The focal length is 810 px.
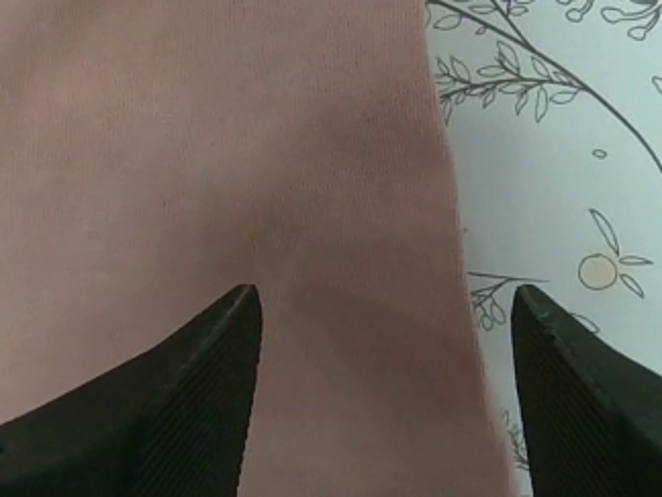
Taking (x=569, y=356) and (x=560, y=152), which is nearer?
(x=569, y=356)

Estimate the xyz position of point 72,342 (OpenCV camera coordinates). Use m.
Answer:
(-0.055, 0.020, 0.178)

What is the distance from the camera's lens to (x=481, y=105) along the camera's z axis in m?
0.166

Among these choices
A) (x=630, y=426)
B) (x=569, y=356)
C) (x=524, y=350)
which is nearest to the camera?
(x=630, y=426)

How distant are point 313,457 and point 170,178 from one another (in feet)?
0.224

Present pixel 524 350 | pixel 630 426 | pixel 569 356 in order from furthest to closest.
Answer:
pixel 524 350 > pixel 569 356 > pixel 630 426

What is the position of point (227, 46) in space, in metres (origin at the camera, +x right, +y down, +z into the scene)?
(-0.021, -0.042, 0.165)

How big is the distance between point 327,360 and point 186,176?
50 mm

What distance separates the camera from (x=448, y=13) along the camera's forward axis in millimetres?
162

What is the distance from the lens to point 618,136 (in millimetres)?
165

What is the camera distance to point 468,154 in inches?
6.60

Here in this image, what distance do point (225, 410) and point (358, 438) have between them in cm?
6.5

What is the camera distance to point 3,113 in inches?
6.68

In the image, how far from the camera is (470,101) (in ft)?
0.543

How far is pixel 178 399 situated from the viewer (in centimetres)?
9.7

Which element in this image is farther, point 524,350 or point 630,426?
point 524,350

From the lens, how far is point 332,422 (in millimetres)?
179

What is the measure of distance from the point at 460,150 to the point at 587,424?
0.088m

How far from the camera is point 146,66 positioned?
0.547 feet

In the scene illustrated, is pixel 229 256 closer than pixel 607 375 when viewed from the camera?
No

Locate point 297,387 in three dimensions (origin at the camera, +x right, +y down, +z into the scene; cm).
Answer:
(-0.7, 3.0, 17.8)

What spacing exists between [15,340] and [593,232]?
0.126 metres
